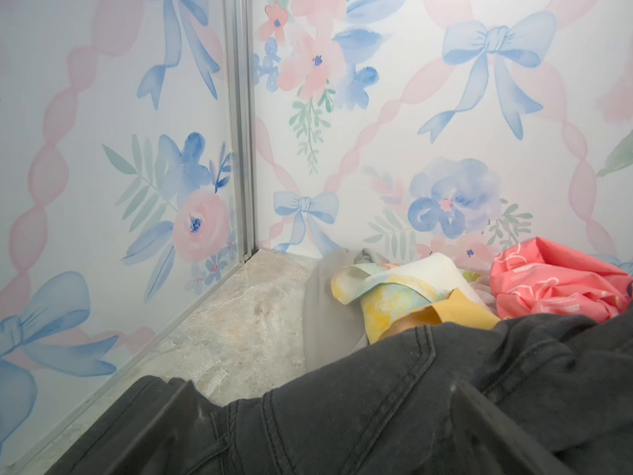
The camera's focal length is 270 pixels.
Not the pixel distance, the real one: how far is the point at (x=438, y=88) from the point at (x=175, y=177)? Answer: 42.7 centimetres
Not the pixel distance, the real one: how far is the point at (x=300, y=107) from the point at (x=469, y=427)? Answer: 50.2 centimetres
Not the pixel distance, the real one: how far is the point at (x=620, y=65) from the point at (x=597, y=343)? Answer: 44.9 centimetres
